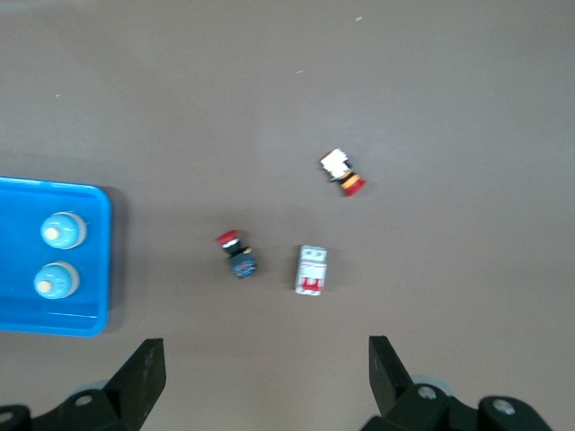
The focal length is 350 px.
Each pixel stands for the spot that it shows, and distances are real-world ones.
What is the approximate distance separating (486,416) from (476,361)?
64.7 centimetres

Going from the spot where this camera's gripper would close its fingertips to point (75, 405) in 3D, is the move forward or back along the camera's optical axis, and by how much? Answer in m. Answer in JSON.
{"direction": "back", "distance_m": 0.063}

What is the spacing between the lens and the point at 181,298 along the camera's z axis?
0.616 metres

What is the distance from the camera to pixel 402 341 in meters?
0.627

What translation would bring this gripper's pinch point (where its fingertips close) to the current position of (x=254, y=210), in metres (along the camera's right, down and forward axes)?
(-0.049, -0.071, 0.433)

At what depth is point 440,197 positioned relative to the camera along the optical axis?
595 millimetres

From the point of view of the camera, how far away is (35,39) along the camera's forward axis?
562 millimetres

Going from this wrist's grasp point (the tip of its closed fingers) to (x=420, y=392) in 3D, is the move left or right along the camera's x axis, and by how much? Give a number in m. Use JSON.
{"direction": "right", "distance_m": 0.050}

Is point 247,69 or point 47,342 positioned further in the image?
point 47,342

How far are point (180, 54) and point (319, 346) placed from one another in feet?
1.823

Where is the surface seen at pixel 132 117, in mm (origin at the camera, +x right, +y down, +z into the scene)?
(-262, -167, 577)

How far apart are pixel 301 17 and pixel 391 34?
0.487 feet

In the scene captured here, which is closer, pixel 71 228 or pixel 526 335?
pixel 71 228

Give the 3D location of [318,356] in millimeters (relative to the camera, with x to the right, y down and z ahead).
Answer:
(52, 255, 631)

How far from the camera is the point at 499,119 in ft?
1.896

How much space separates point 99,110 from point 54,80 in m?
0.087

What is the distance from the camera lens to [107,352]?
0.630m

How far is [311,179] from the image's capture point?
0.590 metres

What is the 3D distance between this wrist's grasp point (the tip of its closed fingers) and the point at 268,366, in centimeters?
51.7

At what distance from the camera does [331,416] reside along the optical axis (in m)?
0.646

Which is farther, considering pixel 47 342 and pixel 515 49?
pixel 47 342

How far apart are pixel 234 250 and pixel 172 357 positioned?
0.242 meters

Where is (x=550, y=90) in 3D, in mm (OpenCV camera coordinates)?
(433, -211, 572)

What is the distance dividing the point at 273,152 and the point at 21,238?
46.6cm

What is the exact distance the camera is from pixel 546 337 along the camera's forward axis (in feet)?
2.052
